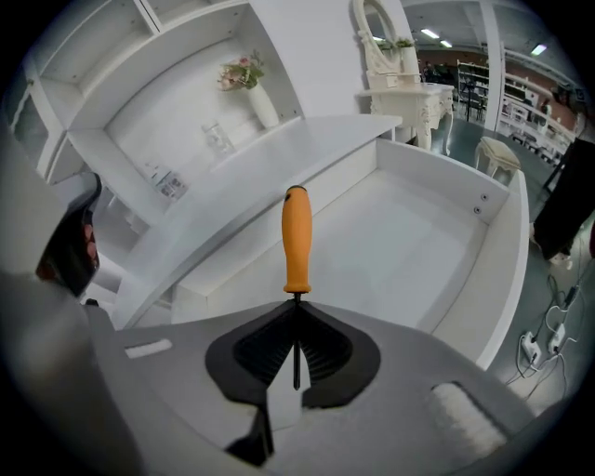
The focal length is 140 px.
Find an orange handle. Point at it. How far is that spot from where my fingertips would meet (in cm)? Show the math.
Where the fingertips would meet: at (288, 301), depth: about 10.7 cm
Orange handle: at (296, 220), depth: about 11.4 cm
Forward = object depth - fingertip depth = 11.4 - 10.7 = 0.7 cm
Right of the fingertips: about 0.6 cm
Down from the fingertips: about -6.5 cm
Total distance = sqrt(forward^2 + right^2 + down^2) = sqrt(0.7^2 + 0.6^2 + (-6.5)^2) = 6.6 cm
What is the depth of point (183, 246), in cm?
18.2
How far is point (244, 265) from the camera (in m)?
0.268
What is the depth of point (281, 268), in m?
0.244
